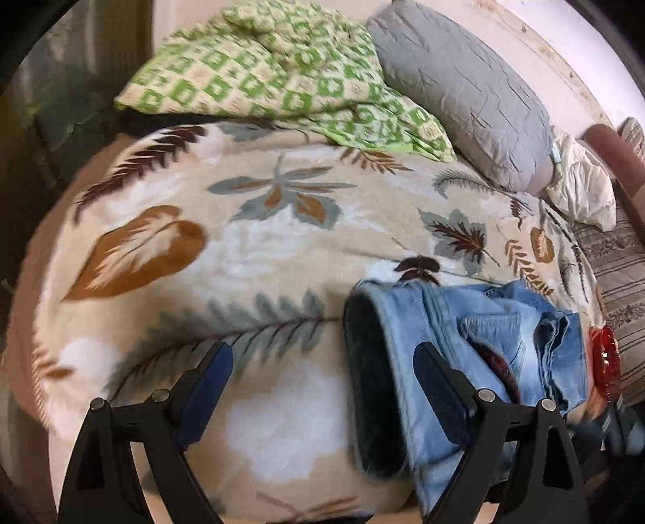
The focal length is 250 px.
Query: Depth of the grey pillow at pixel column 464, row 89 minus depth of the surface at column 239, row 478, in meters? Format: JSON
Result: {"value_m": 0.218}
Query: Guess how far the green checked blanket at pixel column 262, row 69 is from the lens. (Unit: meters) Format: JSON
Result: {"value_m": 0.293}
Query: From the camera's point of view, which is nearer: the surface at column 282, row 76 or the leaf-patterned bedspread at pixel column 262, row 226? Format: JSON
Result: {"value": "leaf-patterned bedspread at pixel column 262, row 226"}
